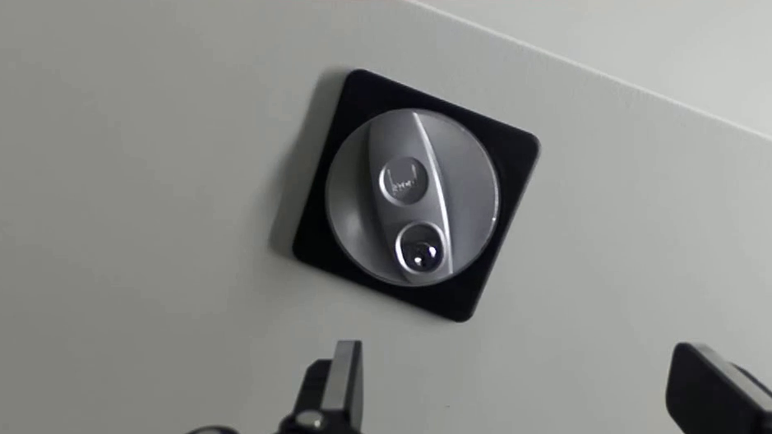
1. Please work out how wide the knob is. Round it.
3 inches.
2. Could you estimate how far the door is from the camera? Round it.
11 inches.
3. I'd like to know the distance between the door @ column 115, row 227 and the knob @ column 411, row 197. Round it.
6 inches.
